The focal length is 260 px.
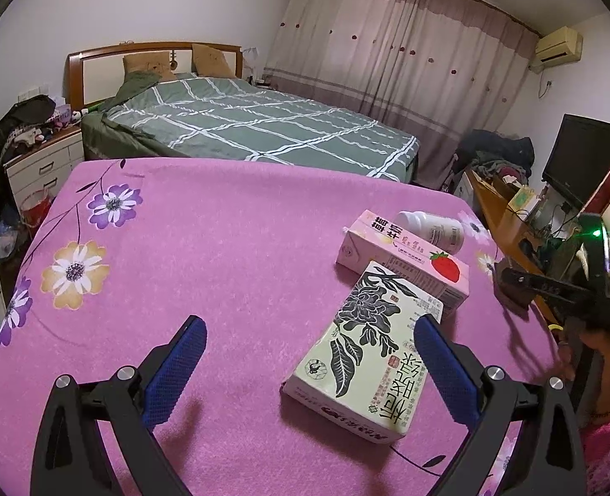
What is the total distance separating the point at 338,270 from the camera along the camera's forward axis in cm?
22.9

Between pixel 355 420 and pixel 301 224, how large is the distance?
193 millimetres

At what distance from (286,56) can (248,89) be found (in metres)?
1.146

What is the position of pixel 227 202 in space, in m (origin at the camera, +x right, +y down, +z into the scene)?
(-0.080, -0.047, 0.256)

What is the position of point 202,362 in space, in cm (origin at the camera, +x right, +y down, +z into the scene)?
(-6.4, 7.1, 13.9)

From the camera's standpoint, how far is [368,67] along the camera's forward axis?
236.7 centimetres

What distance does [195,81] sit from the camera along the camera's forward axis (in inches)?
64.53

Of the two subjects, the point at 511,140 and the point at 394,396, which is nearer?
the point at 394,396

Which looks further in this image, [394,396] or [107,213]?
[107,213]

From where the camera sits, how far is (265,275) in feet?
0.673

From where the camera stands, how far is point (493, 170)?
5.275 feet

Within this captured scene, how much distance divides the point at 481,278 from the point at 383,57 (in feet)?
9.894

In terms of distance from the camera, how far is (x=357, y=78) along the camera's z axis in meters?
2.489

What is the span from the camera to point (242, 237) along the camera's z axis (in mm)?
229

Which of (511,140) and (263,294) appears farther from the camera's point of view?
(511,140)

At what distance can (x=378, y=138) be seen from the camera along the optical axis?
1.459m

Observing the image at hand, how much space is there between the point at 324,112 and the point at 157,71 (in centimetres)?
139.2
